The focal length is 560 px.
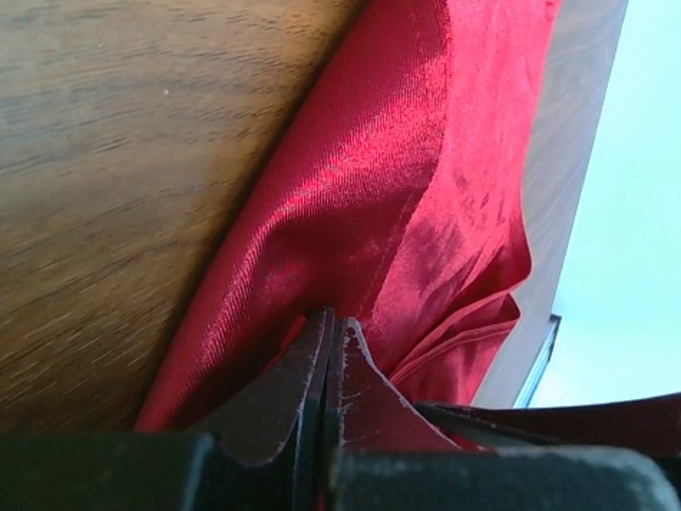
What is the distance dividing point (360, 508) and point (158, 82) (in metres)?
0.071

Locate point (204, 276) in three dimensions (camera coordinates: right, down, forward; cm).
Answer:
(-2.5, 0.4, 10.6)

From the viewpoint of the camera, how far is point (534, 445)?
0.194m

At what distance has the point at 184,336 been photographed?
4.08 inches

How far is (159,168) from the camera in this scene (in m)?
0.089

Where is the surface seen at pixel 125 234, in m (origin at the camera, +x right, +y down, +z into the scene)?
(-0.033, -0.003, 0.087)

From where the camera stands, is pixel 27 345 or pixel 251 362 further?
pixel 251 362

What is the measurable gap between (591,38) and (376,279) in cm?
33.8

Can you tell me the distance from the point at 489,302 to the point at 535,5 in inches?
5.74

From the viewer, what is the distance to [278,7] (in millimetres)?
100

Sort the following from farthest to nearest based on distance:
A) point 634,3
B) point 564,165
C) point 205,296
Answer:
point 634,3, point 564,165, point 205,296

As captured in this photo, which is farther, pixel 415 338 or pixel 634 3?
pixel 634 3

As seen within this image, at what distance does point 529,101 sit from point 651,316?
55.0cm

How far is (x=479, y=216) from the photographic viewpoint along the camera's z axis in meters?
0.250

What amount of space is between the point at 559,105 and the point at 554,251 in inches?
9.98

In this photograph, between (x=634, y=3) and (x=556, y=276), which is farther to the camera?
(x=556, y=276)

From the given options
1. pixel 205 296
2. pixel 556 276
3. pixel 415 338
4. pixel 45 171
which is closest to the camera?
pixel 45 171

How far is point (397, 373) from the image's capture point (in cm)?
22.0

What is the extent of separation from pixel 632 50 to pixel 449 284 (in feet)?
1.608

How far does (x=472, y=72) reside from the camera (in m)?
0.185

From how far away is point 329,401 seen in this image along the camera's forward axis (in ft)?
0.296

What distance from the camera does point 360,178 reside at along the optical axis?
0.126 m

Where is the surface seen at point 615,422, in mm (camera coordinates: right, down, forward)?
(90, 55, 180)
